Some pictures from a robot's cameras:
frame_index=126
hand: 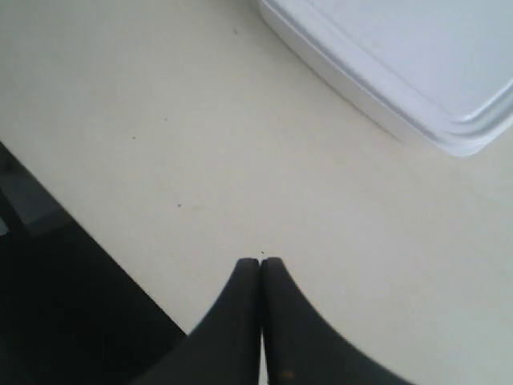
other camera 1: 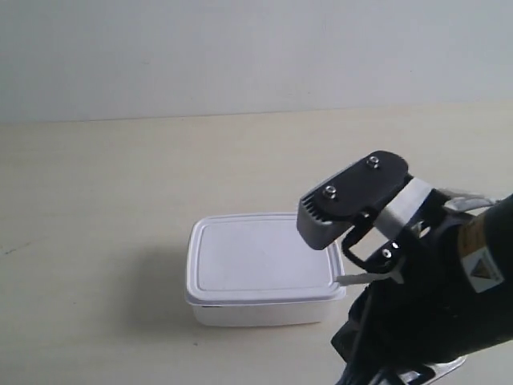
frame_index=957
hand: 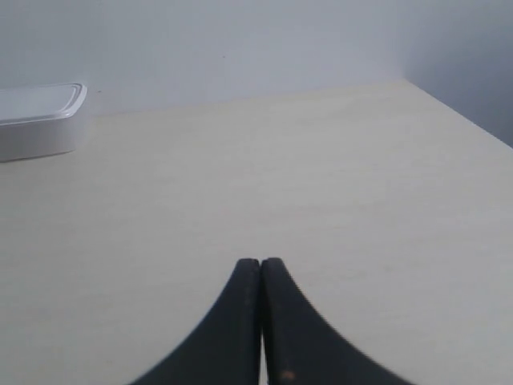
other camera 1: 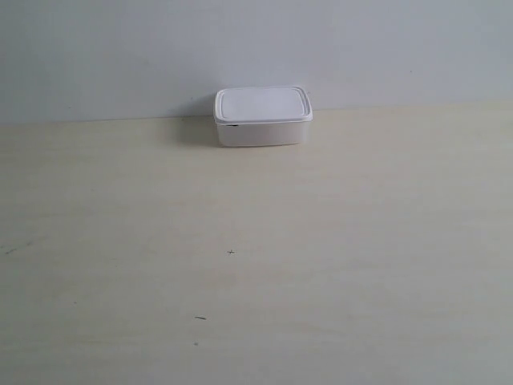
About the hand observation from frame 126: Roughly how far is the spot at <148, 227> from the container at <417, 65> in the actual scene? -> Roughly 0.212 meters.
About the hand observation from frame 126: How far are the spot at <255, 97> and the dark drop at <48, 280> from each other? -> Roughly 0.224 meters.
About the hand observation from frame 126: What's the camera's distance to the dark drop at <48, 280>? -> Roughly 0.326 meters.
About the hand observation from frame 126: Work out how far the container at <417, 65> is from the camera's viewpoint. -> Roughly 0.222 meters.
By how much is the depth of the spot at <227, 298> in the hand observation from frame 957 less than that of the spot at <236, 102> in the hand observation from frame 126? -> 0.210 meters.
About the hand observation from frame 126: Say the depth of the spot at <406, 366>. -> Roughly 0.265 meters.
